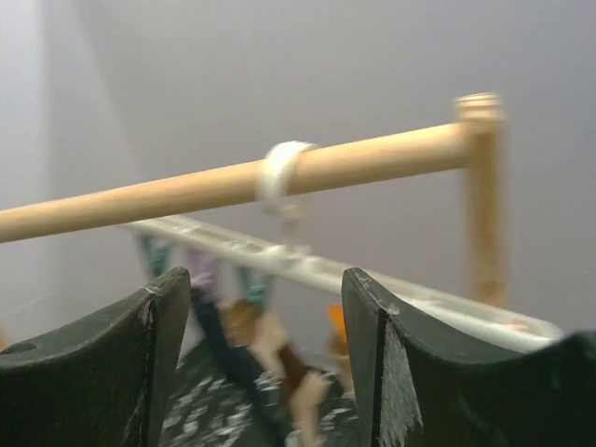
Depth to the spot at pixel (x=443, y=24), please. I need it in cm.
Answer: 46.9
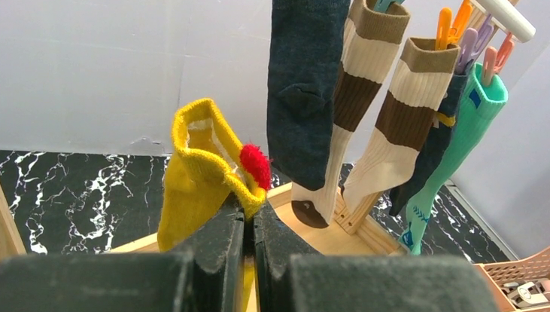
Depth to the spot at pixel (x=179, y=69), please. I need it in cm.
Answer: 60.7
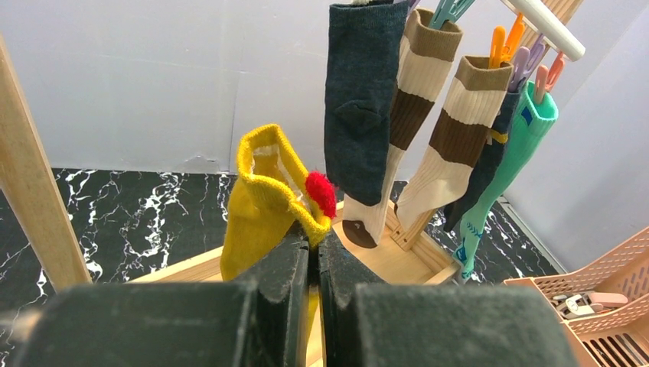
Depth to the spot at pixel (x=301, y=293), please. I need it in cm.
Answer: 8.1
